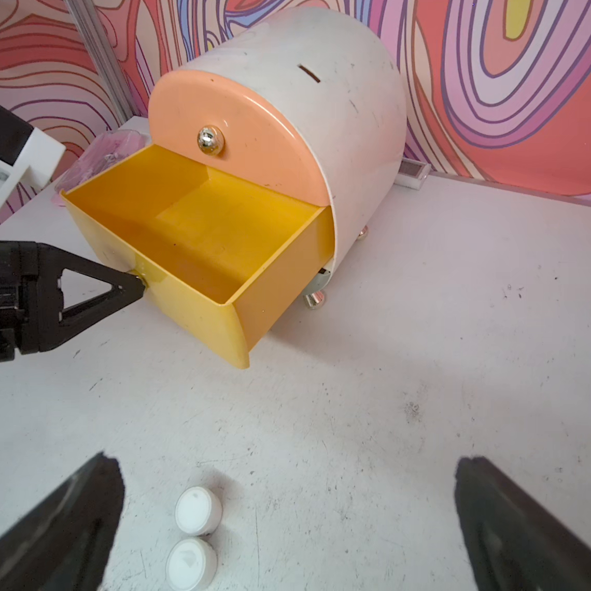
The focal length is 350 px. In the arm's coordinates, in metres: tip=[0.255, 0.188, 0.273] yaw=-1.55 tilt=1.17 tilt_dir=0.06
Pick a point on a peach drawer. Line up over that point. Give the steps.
Peach drawer: pixel (244, 130)
Going straight down, the gripper lands at: (322, 557)
Gap right in the picture ≈ -0.050 m
Gap up in the picture ≈ 0.252 m
Picture right, in the arm's axes = (cos(yaw), sin(yaw)) = (cos(-1.55), sin(-1.55)) = (0.021, -1.000)
Picture up, in the arm's axes = (-sin(yaw), cos(yaw)) = (1.000, 0.021)
Move = gap right · picture right + gap up · picture up = -0.050 · (0.021, -1.000) + 0.252 · (1.000, 0.021) = (0.251, 0.055) m
Goal = tip + move = (0.255, 0.188) + (0.251, 0.055) = (0.506, 0.243) m
Distance to move = √(0.251² + 0.055²) = 0.257 m
Lined up before moving (within 0.02 m)? 0.257 ≥ 0.02, so no
